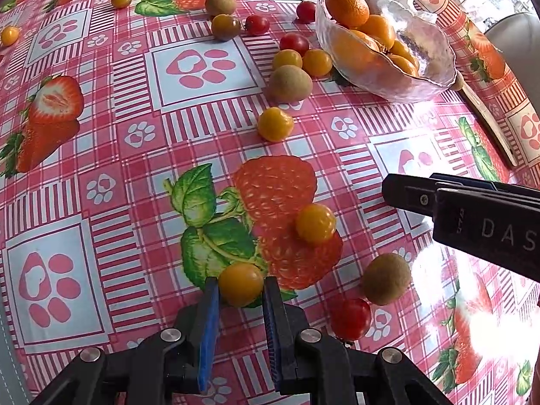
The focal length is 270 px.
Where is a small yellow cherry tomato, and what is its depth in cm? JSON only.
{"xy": [276, 125], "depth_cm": 14.1}
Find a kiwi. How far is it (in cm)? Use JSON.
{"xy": [386, 278], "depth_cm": 11.5}
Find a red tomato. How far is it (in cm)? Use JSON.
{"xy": [295, 41], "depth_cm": 16.0}
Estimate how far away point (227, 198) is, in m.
0.143
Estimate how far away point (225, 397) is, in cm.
11.5
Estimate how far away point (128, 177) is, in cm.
14.2
